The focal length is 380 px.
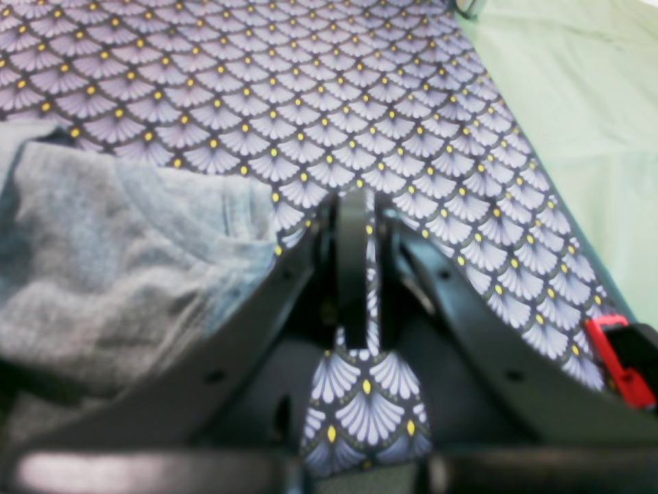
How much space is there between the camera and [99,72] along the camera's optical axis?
0.270 meters

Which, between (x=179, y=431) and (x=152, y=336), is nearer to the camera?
(x=179, y=431)

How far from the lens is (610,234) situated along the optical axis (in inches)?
11.23

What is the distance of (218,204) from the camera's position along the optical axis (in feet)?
0.628

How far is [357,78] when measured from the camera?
32.9 centimetres

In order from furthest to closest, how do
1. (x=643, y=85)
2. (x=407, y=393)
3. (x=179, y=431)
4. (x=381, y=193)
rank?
(x=643, y=85) → (x=381, y=193) → (x=407, y=393) → (x=179, y=431)

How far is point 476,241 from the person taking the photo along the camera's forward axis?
0.252 meters

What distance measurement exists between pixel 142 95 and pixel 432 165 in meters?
0.210

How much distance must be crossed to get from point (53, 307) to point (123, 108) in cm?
15.0

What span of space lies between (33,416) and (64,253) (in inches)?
2.53

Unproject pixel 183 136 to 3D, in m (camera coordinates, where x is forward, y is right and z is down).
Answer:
(0.254, -0.093, -0.072)

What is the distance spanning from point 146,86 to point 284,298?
0.255m

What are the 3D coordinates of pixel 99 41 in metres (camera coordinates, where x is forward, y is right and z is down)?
(0.287, -0.164, -0.148)

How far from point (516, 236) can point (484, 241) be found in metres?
0.029

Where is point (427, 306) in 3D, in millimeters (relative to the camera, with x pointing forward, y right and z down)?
(76, 21, 12)

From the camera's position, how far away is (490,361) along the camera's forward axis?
5.8cm

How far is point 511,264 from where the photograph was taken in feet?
0.810

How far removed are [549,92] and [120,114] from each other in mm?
403

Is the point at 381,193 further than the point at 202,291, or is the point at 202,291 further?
the point at 381,193

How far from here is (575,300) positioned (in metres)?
0.241

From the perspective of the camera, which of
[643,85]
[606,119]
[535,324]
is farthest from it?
[643,85]

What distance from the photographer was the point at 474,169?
0.945ft

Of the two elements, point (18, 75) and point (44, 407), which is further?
point (18, 75)
